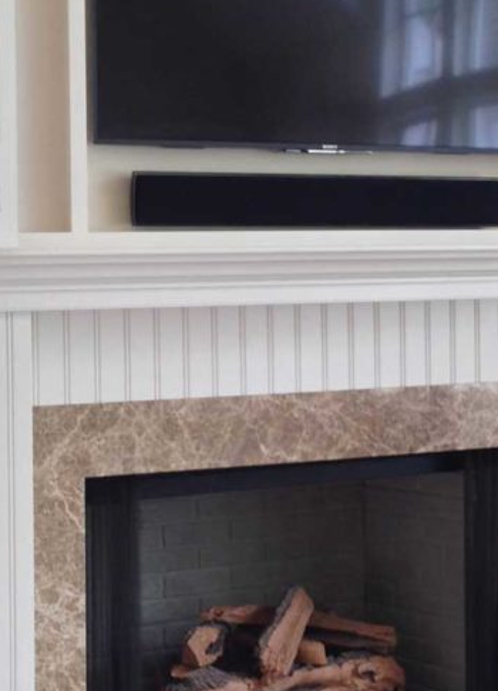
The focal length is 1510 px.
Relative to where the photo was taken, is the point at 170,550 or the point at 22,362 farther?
the point at 170,550

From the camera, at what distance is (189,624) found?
3.40m

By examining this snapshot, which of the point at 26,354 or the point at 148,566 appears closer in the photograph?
the point at 26,354

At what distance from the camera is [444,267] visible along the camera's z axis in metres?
3.05

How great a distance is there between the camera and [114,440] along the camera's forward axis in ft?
9.71

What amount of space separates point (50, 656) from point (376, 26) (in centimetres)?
141

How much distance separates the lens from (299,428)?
10.2 feet

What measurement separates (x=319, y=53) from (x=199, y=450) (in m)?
0.84

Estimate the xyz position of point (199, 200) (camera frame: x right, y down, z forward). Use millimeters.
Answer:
(-95, -281, 2913)

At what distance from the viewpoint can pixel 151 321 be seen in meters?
2.95

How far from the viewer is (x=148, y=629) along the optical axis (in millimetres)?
3375

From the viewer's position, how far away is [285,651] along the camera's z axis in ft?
11.0

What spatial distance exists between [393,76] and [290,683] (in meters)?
1.35

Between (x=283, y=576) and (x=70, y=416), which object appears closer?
(x=70, y=416)

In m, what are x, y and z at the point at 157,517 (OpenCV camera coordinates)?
(-0.20, 0.38, 3.33)

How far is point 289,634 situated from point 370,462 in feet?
1.51

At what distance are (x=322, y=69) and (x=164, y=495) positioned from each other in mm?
920

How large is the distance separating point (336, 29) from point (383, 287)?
53 cm

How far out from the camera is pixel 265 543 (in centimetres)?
346

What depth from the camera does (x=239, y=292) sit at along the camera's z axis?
290cm

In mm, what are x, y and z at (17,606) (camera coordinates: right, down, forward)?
(-428, 482, 2836)
